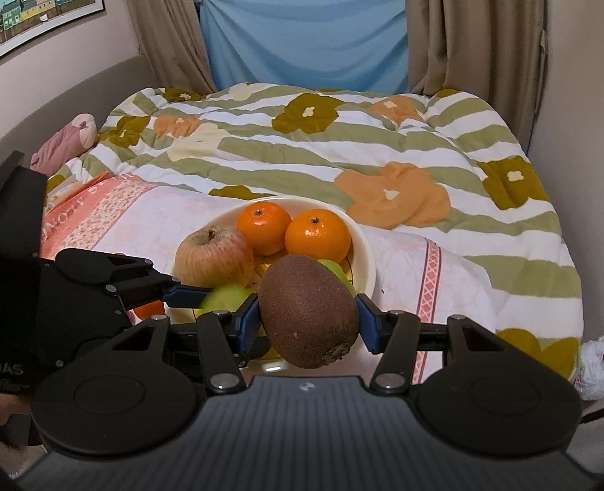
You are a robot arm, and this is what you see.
Which is farther out, the floral striped quilt seen at column 340, row 151 or the pink-white cloth seen at column 147, row 219? Format: JSON Answer: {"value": "floral striped quilt"}
So how far away from us is the brown kiwi seen at column 308, row 310 in this picture (millimetres)? Format: JSON Answer: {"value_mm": 116}
Of the two, pixel column 440, row 60 and pixel column 511, row 249, which is closest to the camera? Format: JSON Answer: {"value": "pixel column 511, row 249"}
Estimate the extra distance from the camera to pixel column 140, row 97 compared with pixel column 457, row 119. Measure in millimetres. Format: JSON Answer: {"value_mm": 343}
Depth of pixel column 343, row 251 from the viewer (millimetres)? Format: JSON Answer: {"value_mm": 254}
Determine whether pixel column 484, row 77 is positioned farther from the camera than pixel column 522, row 288. Format: JSON Answer: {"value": true}
I want to know how far the pink-white cloth seen at column 147, row 219 is from pixel column 484, row 77. Measure in millimetres. Format: JSON Answer: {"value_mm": 1239}
